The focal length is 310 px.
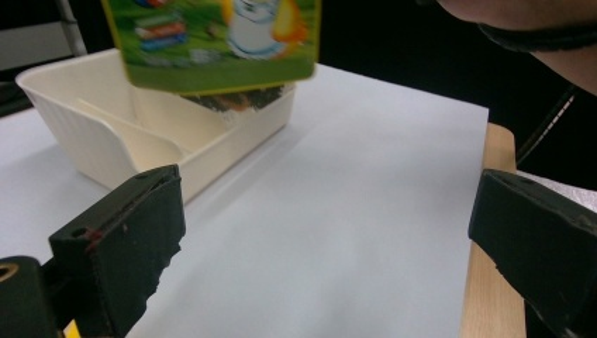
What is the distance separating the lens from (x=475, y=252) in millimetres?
254

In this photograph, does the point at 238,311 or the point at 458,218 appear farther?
the point at 458,218

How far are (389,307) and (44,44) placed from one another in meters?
1.831

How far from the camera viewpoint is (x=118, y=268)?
62mm

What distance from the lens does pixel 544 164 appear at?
119.9 centimetres

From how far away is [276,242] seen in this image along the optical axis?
244mm

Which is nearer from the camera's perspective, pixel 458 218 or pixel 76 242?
pixel 76 242

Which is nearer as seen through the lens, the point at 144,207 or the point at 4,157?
the point at 144,207

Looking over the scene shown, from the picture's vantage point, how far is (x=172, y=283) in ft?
0.687

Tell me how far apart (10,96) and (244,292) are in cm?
40.4

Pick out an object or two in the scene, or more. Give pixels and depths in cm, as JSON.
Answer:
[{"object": "tray", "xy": [92, 134], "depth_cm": 21.4}]

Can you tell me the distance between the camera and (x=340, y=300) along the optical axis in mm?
210

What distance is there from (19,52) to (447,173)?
1.776 m

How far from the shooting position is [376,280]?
0.224 metres

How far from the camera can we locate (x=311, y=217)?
0.883 ft

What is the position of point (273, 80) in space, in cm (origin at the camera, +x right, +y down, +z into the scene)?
(-2.0, -7.1, 24.6)

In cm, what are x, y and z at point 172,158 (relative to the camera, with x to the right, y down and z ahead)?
(-10.1, -0.9, 24.5)

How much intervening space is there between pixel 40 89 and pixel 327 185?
259mm
